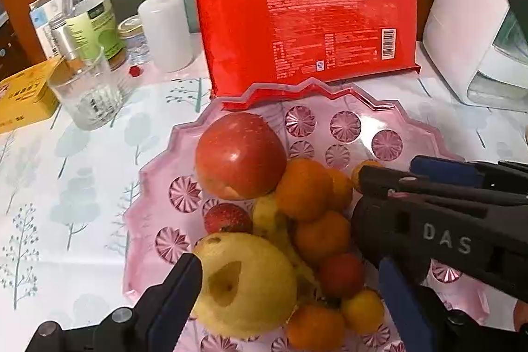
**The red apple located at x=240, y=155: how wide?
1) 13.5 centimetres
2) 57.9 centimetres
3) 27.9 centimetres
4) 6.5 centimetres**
4)

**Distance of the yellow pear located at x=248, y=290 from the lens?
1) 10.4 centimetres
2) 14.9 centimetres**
2)

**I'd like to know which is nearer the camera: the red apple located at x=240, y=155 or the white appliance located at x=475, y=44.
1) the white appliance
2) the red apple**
2)

